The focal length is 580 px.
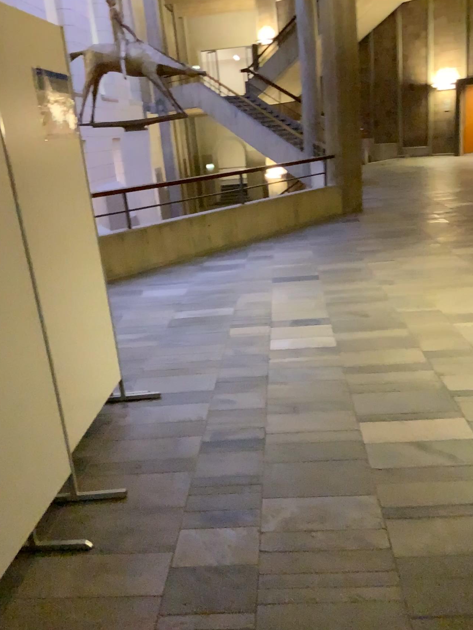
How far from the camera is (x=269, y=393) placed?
3238 millimetres

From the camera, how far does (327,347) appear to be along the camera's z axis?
3811 millimetres

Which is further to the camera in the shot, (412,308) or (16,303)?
(412,308)

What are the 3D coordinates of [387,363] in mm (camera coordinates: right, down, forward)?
(900, 290, 3475)

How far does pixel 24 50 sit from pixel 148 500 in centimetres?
188

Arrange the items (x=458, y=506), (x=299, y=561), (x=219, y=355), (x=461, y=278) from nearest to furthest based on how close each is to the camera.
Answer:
(x=299, y=561) < (x=458, y=506) < (x=219, y=355) < (x=461, y=278)

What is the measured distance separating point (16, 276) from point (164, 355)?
76.6 inches

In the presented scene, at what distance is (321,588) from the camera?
1.85 metres

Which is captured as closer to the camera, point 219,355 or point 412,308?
point 219,355

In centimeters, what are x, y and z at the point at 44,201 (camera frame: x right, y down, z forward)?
(-81, -48, 247)

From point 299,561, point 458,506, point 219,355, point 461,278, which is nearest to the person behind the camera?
point 299,561

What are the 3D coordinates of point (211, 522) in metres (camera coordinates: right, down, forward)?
(-0.09, 0.78, 2.21)

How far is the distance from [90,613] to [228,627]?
0.44 meters

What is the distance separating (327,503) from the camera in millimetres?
2258

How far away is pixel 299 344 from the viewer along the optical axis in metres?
3.90

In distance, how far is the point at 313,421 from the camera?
289 cm

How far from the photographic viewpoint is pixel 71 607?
187 centimetres

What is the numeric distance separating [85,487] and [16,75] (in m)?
1.69

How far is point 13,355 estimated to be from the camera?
6.68 feet

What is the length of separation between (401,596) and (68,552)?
1.15 metres

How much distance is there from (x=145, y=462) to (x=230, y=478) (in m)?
0.43

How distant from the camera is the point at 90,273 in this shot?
10.0 feet
